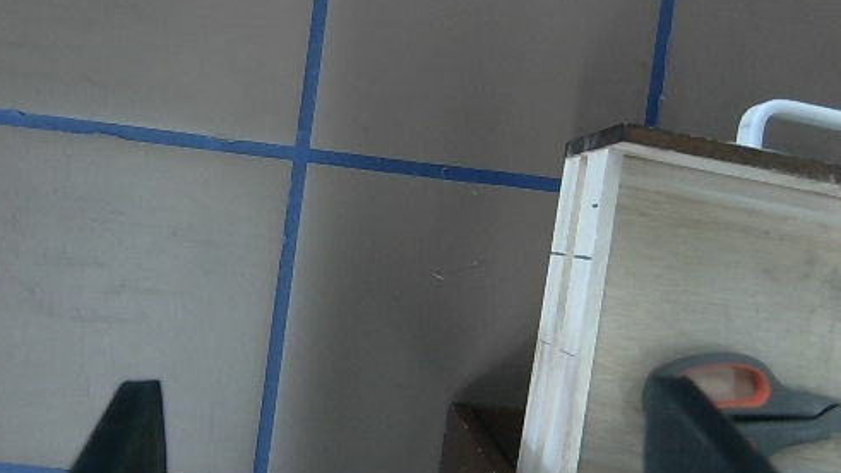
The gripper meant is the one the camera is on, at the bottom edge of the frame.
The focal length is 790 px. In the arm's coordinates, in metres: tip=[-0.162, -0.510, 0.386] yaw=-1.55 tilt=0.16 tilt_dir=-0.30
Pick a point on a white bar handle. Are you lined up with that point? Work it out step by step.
White bar handle: at (800, 112)
Where the gripper would land: (330, 278)
Gap right in the image ≈ 0.254 m
Gap up in the image ≈ 0.098 m
Image right, in the arm's axes = (cos(yaw), sin(yaw)) = (cos(-1.55), sin(-1.55)) = (0.021, -1.000)
Image up, in the arm's axes = (-sin(yaw), cos(yaw)) = (1.000, 0.021)
Move = gap right × image right + gap up × image up = 0.254 × (0.021, -1.000) + 0.098 × (1.000, 0.021) = (0.103, -0.252) m
New position = tip + move = (-0.162, -0.510) + (0.103, -0.252) = (-0.059, -0.762) m
Distance to move = √(0.103² + (-0.252)²) = 0.272 m
Lined up (within 0.02 m)? 0.272 ≥ 0.02, so no
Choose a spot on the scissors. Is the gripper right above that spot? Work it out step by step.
Scissors: at (776, 417)
Where the gripper would land: (330, 278)
Gap right in the image ≈ 0.240 m
Gap up in the image ≈ -0.069 m
Image right, in the arm's axes = (cos(yaw), sin(yaw)) = (cos(-1.55), sin(-1.55)) = (0.021, -1.000)
Image up, in the arm's axes = (-sin(yaw), cos(yaw)) = (1.000, 0.021)
Move = gap right × image right + gap up × image up = 0.240 × (0.021, -1.000) + (-0.069) × (1.000, 0.021) = (-0.064, -0.241) m
New position = tip + move = (-0.162, -0.510) + (-0.064, -0.241) = (-0.226, -0.751) m
Distance to move = √((-0.064)² + (-0.241)²) = 0.249 m
Lined up (within 0.02 m)? 0.249 ≥ 0.02, so no
